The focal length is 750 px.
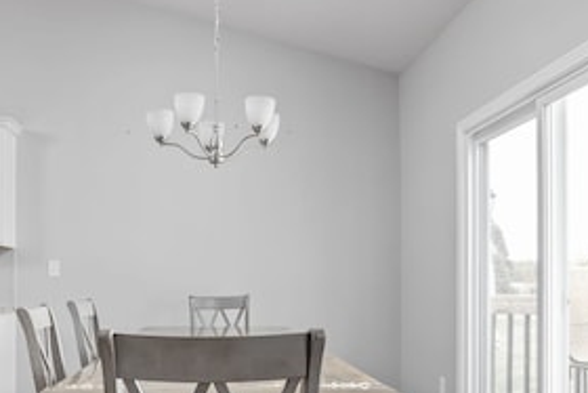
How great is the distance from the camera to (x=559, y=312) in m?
3.39

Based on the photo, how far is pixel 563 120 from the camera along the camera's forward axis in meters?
3.47

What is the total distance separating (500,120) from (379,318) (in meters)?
2.05

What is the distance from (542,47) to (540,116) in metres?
0.31

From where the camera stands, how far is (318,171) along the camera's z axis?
5.66m

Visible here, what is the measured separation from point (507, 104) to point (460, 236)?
90 cm

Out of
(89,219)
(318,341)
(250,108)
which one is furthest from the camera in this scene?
(89,219)

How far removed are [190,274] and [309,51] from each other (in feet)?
6.16

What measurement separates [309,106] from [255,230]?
101 centimetres

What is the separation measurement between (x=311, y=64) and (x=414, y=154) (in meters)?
1.05

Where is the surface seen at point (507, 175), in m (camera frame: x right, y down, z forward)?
(1.13, -0.10, 4.20)

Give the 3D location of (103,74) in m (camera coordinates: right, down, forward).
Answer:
(-1.42, -0.89, 5.54)

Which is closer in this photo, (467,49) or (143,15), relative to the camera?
(467,49)

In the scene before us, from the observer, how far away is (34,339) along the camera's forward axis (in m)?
2.48

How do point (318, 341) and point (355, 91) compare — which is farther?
point (355, 91)

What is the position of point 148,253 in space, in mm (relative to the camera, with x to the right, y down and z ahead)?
(-1083, 420, 5423)

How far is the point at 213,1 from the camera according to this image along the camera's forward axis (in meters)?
5.30

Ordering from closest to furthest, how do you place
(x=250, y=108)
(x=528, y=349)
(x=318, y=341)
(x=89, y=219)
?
(x=318, y=341) → (x=250, y=108) → (x=528, y=349) → (x=89, y=219)

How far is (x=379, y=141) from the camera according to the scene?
5770mm

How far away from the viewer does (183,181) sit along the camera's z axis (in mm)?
5514

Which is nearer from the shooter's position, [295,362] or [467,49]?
[295,362]

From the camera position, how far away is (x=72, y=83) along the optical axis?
18.1ft

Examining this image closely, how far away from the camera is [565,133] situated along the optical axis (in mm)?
3458
